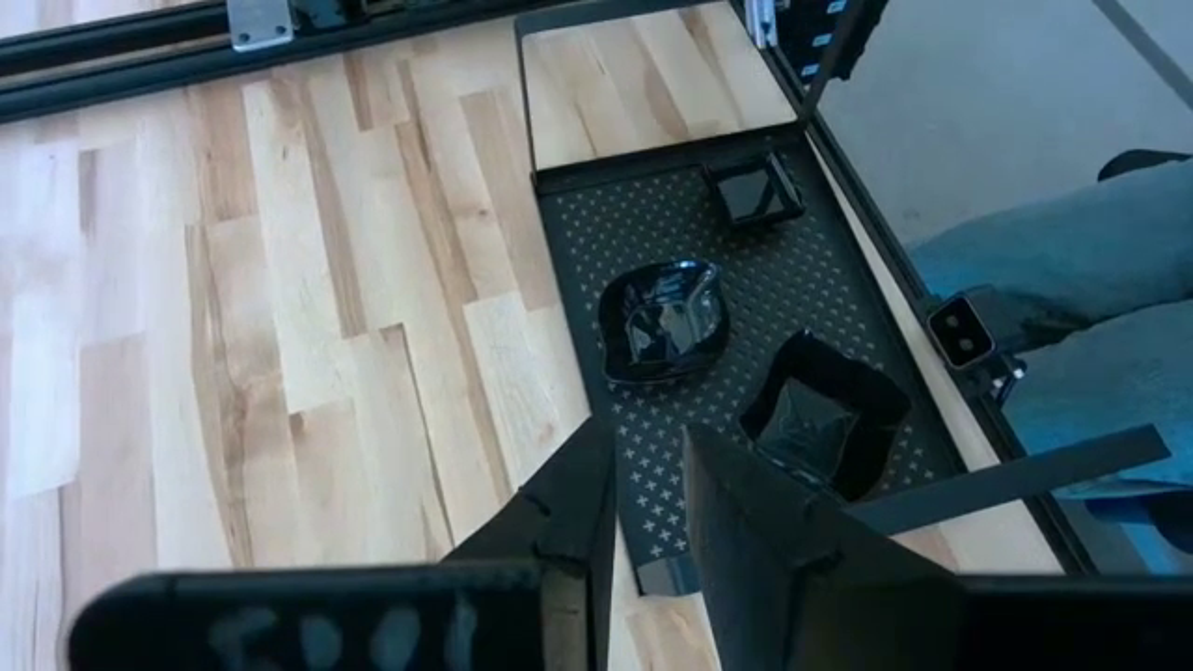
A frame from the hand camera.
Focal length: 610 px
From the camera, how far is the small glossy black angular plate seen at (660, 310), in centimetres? 41.2cm
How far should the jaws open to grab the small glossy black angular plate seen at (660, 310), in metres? 0.085m
